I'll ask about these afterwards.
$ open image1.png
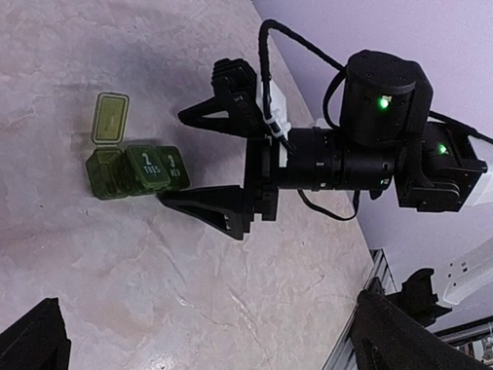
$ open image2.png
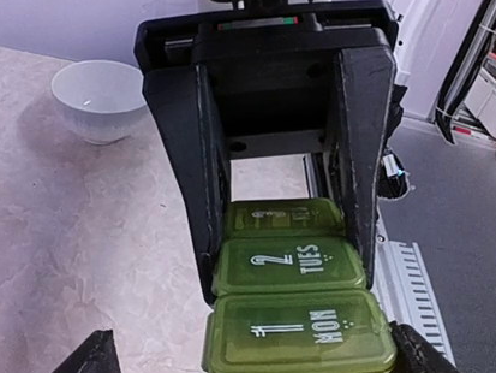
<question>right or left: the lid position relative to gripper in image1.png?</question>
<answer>Left.</answer>
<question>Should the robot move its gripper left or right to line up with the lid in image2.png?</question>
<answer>Right.</answer>
